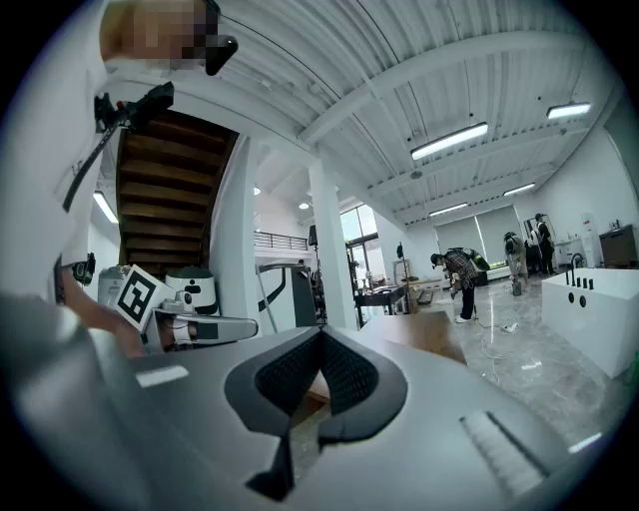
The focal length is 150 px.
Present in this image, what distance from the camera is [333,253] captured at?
60.76 inches

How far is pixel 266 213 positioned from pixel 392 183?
569.8 centimetres

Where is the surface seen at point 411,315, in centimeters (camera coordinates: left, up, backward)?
(-71.6, -49.0, -103.5)

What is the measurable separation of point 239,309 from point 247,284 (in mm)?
267

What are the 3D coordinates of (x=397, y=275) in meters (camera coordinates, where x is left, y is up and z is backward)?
(-3.048, -0.885, -5.564)

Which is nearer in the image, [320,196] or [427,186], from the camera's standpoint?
[320,196]

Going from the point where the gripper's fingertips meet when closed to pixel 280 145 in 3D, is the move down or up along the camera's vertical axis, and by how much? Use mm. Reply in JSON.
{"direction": "up", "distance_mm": 1287}

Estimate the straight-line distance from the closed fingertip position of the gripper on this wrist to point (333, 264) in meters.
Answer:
1.44

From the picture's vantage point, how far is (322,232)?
5.450 feet

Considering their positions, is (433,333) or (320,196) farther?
(320,196)

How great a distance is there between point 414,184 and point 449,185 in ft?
3.40

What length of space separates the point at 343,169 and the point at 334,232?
4.209 feet

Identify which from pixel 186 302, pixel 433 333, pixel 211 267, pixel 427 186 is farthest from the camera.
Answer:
pixel 427 186

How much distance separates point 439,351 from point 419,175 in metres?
2.47

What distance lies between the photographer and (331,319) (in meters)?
1.51

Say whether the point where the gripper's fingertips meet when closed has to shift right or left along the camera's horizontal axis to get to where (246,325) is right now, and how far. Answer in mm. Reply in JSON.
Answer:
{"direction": "left", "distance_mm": 88}

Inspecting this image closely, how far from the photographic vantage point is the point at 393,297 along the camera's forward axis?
69.22 inches

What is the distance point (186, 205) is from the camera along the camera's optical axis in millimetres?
1589

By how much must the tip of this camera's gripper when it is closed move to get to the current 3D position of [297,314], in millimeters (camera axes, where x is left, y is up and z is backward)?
(245, -600, -1424)

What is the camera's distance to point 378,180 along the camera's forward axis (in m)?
2.74

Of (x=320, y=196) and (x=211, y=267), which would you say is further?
(x=211, y=267)

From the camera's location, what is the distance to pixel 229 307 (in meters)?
1.31

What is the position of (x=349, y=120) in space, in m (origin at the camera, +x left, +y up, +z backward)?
(-0.353, 1.617, -1.462)

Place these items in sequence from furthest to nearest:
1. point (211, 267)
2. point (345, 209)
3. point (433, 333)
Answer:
point (345, 209), point (211, 267), point (433, 333)

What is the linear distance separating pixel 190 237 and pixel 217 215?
518 millimetres

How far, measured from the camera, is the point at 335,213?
1.71 metres

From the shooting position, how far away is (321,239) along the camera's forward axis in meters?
1.67
